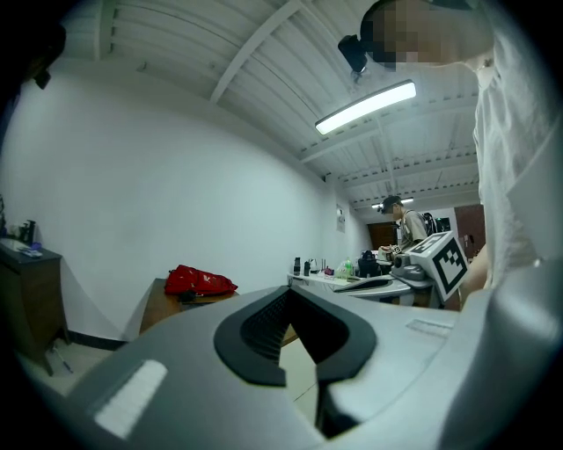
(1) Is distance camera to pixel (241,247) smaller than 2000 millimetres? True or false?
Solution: true
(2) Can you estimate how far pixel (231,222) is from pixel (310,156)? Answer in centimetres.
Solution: 182.2 centimetres
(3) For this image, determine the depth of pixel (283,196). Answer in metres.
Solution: 1.911 metres
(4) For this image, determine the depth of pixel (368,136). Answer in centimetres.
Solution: 155.0 centimetres
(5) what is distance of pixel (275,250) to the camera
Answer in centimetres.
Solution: 169.9 centimetres
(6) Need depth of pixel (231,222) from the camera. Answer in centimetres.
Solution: 132.3 centimetres
